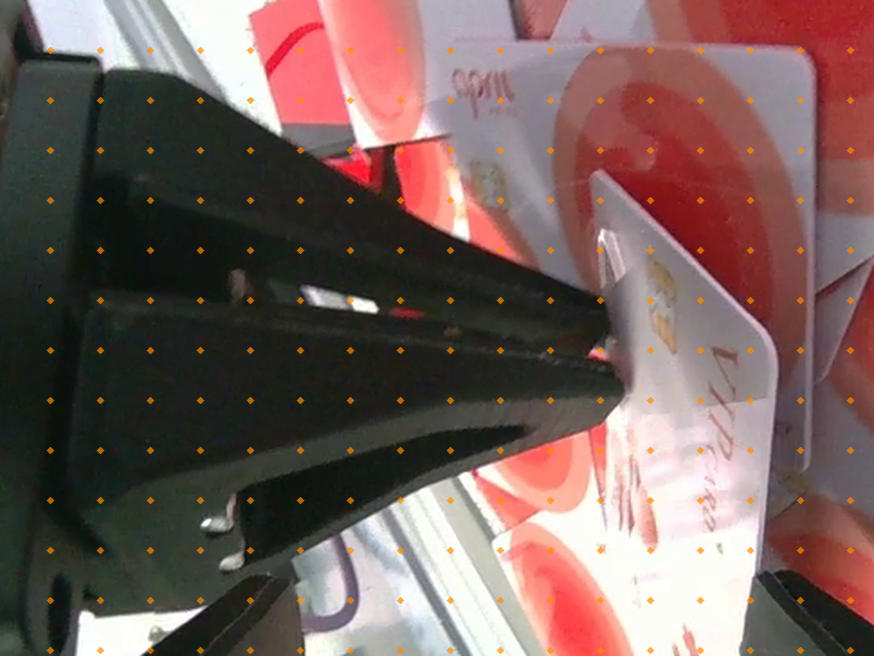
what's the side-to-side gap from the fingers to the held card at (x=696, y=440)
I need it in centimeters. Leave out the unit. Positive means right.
2.4

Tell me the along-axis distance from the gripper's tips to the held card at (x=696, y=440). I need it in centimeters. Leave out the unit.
2.5

